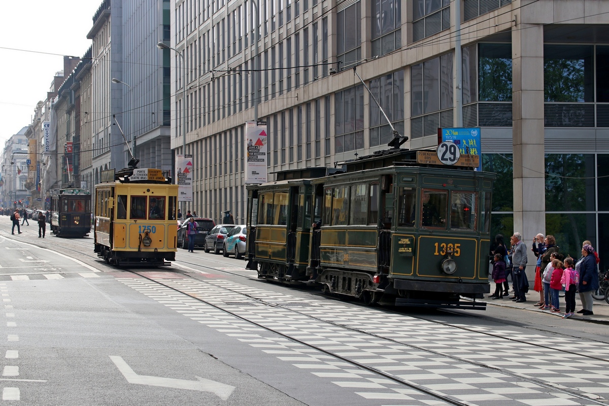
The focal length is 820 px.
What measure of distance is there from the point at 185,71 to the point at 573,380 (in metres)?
63.0

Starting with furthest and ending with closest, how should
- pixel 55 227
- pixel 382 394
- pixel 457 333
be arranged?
pixel 55 227 > pixel 457 333 > pixel 382 394

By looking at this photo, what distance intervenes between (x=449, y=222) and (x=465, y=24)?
13.6 meters

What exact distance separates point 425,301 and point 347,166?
4.15 meters

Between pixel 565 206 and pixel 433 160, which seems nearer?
pixel 433 160

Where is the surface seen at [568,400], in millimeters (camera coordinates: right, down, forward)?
(2577, 1927, 7980)

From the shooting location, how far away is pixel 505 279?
2117 cm

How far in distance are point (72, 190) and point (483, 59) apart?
37.4 meters

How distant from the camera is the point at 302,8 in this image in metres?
45.1

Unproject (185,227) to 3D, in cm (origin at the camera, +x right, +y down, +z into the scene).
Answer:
(-651, 132, 4462)

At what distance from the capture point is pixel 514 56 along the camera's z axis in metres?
25.8

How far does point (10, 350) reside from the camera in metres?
10.2

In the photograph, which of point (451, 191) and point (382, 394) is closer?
point (382, 394)

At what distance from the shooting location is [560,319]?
16922 mm

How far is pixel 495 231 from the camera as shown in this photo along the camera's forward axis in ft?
89.0

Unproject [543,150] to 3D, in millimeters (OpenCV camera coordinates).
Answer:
(7648, -1663, 26094)

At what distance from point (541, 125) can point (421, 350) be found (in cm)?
1659

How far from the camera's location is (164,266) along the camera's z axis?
2919 cm

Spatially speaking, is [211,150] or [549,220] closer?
[549,220]

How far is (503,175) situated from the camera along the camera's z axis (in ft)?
88.3

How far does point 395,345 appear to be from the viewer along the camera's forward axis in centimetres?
1154

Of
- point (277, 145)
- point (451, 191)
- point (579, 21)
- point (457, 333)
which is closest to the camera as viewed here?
point (457, 333)

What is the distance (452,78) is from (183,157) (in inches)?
902
